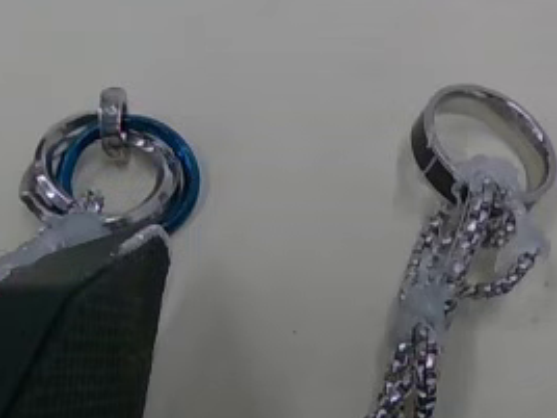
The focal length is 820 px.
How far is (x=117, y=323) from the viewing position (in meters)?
0.089

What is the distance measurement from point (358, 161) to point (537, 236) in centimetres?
2.9

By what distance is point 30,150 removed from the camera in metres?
0.126

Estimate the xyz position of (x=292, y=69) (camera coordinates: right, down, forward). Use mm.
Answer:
(2, -23, 134)

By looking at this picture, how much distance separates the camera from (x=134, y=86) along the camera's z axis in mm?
132

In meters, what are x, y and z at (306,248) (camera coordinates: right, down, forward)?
(0.004, 0.006, 0.113)

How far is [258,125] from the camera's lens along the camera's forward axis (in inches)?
4.99

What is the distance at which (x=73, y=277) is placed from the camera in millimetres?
81

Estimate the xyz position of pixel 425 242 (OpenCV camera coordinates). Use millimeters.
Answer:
(20, 5, 110)

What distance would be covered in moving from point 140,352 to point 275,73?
0.055 meters

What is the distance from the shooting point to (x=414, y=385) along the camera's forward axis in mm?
99

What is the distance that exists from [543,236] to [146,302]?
0.054m

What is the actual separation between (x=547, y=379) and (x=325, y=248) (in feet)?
0.113

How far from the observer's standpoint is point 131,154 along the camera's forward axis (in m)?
0.121

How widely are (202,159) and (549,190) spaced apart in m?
0.052

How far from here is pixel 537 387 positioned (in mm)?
99

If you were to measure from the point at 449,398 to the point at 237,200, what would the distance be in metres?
0.041

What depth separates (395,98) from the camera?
129 mm
